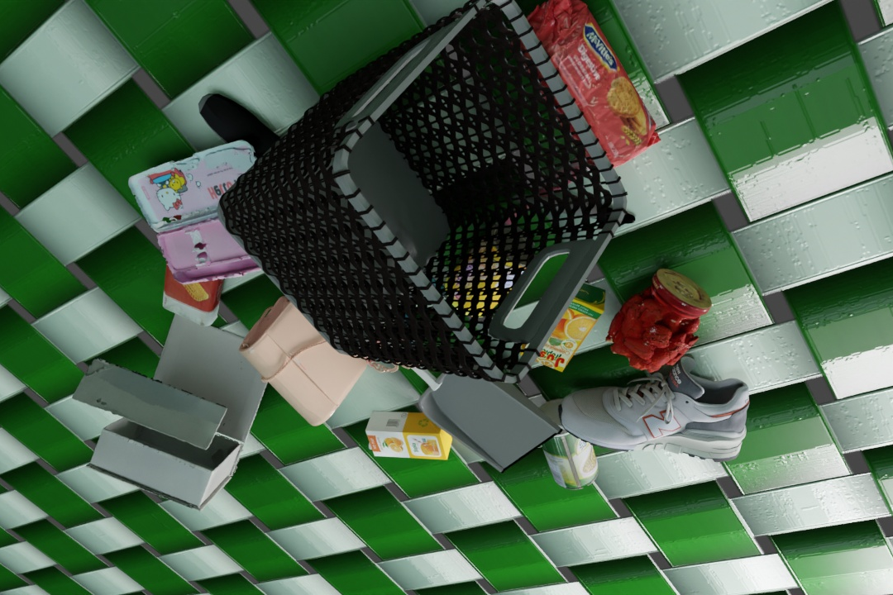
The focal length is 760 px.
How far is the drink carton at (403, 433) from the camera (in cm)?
114.0
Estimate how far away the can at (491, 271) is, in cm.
89.1
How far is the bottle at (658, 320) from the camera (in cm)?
87.1
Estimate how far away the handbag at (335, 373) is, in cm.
97.8
